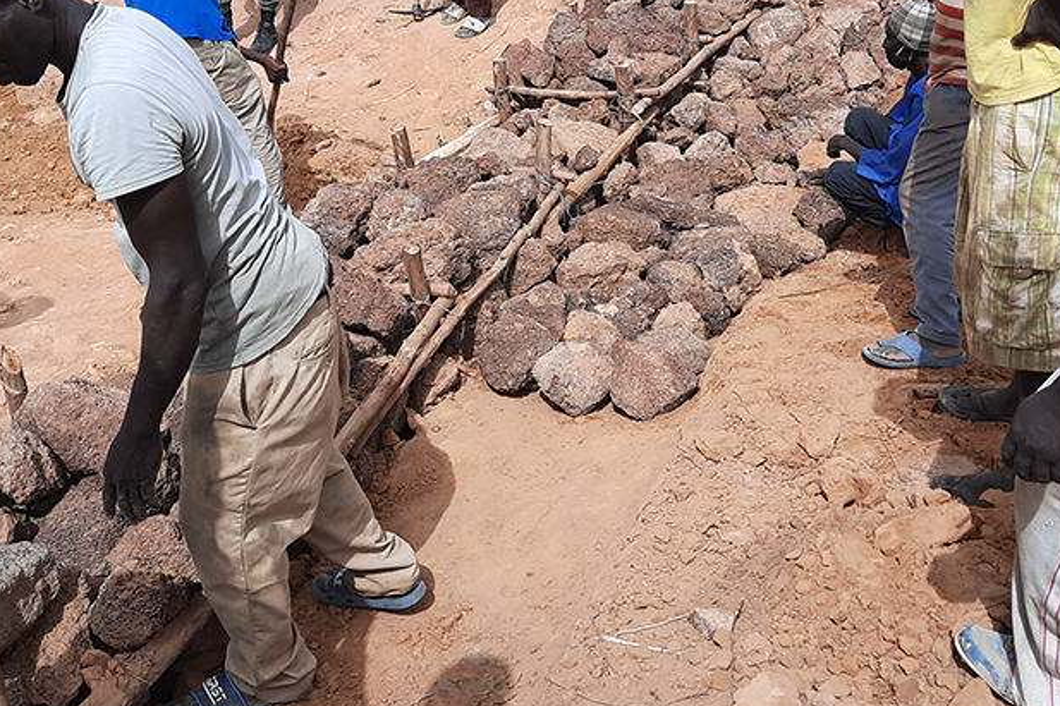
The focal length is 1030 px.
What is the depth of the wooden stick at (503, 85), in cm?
639.5
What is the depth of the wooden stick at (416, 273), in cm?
421.9
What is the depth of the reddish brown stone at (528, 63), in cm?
652.0
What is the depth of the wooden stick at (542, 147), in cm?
522.3
